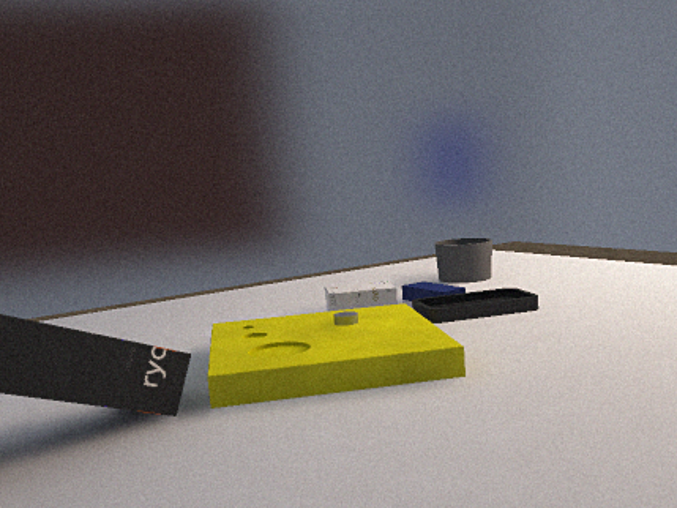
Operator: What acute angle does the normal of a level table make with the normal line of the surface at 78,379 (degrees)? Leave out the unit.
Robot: 90
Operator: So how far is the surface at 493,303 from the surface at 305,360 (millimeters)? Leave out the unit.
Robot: 250
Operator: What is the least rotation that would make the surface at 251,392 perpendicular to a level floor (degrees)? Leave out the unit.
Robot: 0
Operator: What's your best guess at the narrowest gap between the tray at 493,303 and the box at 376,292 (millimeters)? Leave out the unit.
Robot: 20
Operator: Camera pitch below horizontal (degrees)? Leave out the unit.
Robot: 7
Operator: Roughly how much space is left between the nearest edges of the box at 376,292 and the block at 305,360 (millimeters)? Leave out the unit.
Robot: 72
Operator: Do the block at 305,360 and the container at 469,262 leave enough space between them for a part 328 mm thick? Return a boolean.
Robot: False
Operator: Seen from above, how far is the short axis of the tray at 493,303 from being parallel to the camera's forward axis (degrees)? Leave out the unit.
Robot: 13
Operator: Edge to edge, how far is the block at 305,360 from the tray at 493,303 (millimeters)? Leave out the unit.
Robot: 22
